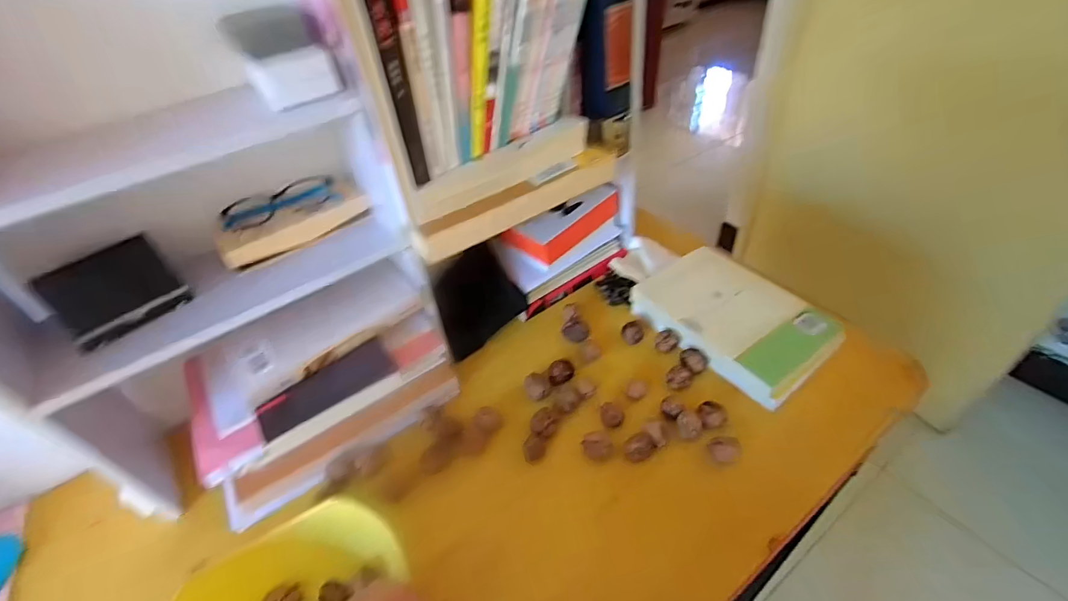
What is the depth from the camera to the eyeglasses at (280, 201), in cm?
54.7
